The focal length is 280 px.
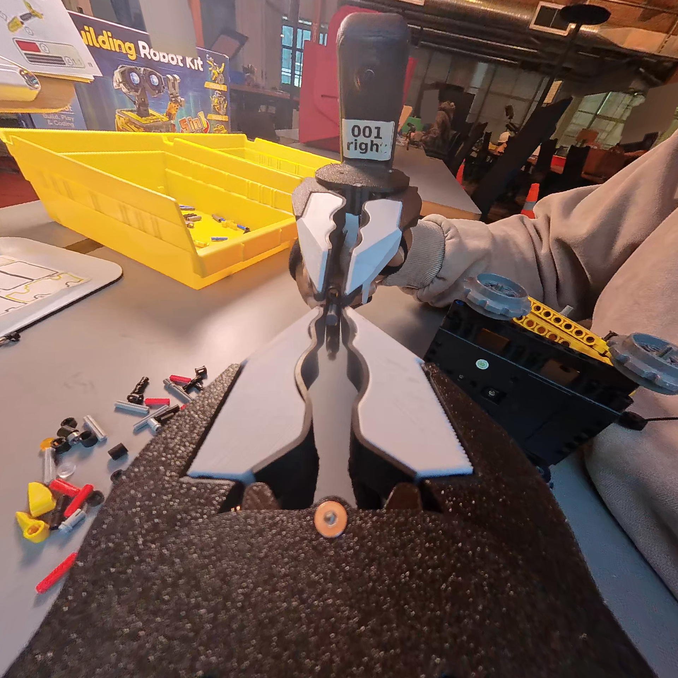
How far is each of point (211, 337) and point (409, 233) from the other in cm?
20.5

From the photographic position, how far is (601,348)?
20.4 cm

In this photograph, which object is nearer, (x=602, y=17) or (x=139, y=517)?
(x=139, y=517)

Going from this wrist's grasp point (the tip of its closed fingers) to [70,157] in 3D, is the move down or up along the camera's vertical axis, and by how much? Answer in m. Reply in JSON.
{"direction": "up", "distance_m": 0.230}

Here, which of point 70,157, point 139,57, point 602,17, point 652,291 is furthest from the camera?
point 602,17

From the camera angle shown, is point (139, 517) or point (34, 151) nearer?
point (139, 517)

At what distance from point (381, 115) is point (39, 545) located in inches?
12.84

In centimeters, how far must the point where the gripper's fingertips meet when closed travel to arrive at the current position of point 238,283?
25.0

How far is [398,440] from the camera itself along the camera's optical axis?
0.234 feet

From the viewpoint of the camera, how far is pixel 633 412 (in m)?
0.202

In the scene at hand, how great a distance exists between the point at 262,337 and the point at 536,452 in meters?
0.246

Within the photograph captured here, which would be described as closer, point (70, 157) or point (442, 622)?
point (442, 622)

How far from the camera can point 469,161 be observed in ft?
14.949

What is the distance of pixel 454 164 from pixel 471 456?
3.248m

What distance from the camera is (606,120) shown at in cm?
466.4

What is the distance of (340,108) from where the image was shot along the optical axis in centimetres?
20.6

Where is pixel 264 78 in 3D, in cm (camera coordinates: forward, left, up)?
(384.9, 100.6, 352.9)

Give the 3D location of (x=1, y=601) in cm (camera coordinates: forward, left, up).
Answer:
(12.6, 15.0, -11.6)

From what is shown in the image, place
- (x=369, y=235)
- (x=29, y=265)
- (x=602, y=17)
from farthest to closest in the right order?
(x=602, y=17) > (x=29, y=265) > (x=369, y=235)

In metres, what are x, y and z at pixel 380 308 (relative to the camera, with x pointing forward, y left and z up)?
(0.374, -0.055, 0.041)

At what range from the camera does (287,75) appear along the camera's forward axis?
411.5cm

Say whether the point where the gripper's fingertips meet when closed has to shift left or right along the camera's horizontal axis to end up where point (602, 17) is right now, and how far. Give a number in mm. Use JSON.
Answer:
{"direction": "right", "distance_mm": 2395}

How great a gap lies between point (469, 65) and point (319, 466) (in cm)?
719.5

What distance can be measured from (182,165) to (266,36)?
198.53 inches

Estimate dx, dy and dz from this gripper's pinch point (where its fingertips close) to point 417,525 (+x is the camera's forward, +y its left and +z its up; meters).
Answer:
(-0.101, -0.014, -0.048)

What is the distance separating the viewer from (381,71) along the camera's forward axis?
0.599 ft

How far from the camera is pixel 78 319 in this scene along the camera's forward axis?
10.37 inches
